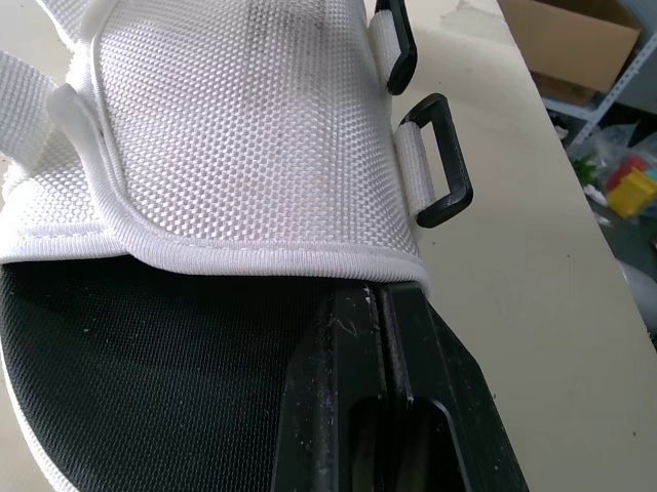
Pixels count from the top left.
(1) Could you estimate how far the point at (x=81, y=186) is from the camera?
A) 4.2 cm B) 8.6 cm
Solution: B) 8.6 cm
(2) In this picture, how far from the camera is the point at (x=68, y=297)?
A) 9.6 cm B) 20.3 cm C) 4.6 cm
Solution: A) 9.6 cm
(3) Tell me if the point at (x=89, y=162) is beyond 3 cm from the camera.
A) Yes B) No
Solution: A) Yes
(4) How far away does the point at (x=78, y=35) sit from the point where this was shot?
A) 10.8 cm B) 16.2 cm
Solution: A) 10.8 cm
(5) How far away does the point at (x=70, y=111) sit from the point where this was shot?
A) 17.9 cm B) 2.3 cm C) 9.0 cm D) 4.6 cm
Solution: C) 9.0 cm
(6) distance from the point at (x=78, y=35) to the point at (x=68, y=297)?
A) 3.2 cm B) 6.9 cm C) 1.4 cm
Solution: B) 6.9 cm
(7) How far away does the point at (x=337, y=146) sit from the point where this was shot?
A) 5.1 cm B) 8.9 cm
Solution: B) 8.9 cm
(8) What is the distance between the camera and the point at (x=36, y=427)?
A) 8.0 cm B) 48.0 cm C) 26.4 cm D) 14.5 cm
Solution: A) 8.0 cm
